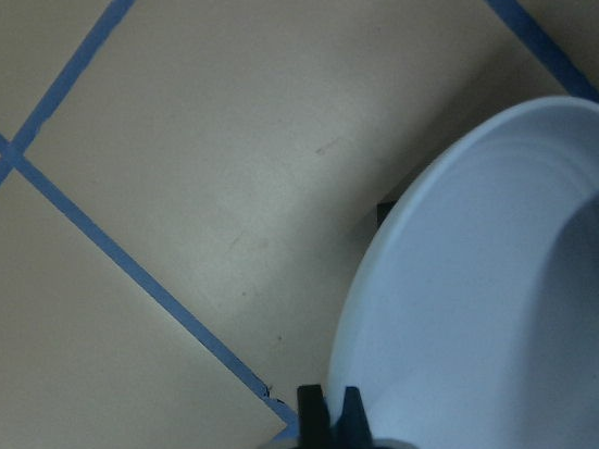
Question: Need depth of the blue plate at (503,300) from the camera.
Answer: roughly 0.219m

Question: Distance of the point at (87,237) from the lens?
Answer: roughly 0.294m

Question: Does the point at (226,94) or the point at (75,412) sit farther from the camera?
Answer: the point at (75,412)

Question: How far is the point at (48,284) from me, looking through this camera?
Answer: roughly 0.305m

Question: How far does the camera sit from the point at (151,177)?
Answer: roughly 0.279m

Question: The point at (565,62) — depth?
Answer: roughly 0.238m

